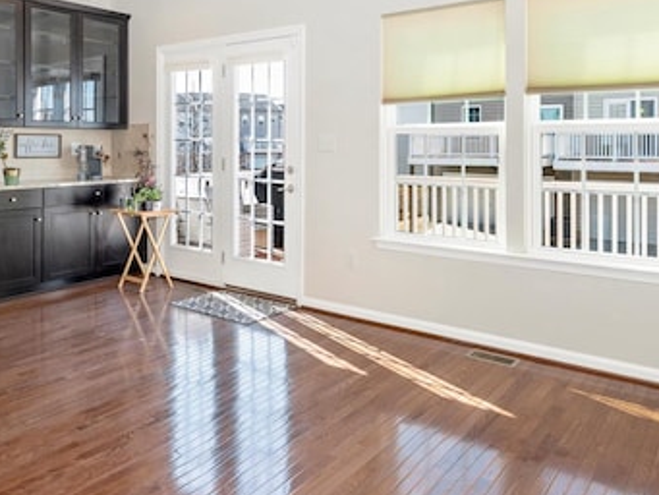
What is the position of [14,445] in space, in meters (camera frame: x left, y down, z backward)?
(1.34, 0.83, -2.77)

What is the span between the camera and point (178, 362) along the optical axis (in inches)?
147

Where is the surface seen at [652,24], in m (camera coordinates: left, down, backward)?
(-1.73, -1.20, -3.06)

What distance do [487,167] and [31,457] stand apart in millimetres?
2899

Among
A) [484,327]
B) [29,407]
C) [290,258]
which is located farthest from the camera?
[290,258]

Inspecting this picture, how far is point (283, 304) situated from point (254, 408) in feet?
6.23

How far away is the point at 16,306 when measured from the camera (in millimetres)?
5021

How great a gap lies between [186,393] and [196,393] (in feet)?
0.16

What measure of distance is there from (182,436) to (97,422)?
1.47 feet

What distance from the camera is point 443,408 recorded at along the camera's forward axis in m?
3.09

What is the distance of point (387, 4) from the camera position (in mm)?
4035

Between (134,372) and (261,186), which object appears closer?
(134,372)

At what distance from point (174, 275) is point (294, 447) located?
140 inches

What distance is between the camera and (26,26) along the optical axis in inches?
202

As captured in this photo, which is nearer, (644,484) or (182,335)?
(644,484)

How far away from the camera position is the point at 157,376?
3528 mm

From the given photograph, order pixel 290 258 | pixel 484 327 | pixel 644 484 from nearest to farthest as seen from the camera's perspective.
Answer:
pixel 644 484 < pixel 484 327 < pixel 290 258

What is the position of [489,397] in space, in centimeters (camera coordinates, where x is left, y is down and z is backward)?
(-83, 75, -322)

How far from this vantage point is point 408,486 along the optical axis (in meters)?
2.44

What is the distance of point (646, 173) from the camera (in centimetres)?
329

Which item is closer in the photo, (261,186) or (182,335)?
(182,335)

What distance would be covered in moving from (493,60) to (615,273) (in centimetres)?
145

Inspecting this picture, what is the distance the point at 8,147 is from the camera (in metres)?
5.56
